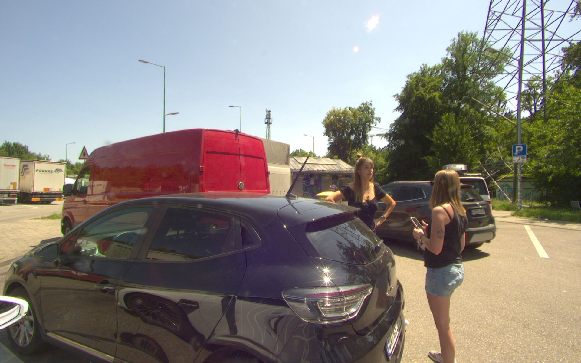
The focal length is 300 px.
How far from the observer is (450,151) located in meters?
31.1

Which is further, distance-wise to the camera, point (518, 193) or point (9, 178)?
point (518, 193)

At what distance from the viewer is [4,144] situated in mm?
65040

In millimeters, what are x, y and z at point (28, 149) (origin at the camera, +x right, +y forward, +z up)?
(-61250, 69263, 8362)

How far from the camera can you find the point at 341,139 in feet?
213

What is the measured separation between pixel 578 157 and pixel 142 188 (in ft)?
57.8

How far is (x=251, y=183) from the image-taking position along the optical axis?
5775mm

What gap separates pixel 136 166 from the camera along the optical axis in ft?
19.9

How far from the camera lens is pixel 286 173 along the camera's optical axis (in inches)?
369

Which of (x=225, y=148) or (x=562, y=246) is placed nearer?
(x=225, y=148)

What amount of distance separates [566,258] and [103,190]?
10.4 metres

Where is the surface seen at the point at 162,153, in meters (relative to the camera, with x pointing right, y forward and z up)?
(-2.39, 5.54, 0.60)

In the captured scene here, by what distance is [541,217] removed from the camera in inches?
551

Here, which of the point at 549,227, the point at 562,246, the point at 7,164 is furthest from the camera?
the point at 7,164

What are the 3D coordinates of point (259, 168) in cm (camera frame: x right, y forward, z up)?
(-63, 602, 37)

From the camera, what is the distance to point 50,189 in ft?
91.9

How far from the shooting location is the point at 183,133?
5252 mm

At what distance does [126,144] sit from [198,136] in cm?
249

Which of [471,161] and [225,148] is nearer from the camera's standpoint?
[225,148]

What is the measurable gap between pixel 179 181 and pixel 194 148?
0.61m

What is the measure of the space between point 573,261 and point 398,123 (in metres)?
49.7

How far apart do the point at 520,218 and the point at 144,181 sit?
16947mm

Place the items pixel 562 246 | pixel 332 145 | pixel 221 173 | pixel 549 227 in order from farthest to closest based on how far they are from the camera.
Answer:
pixel 332 145, pixel 549 227, pixel 562 246, pixel 221 173
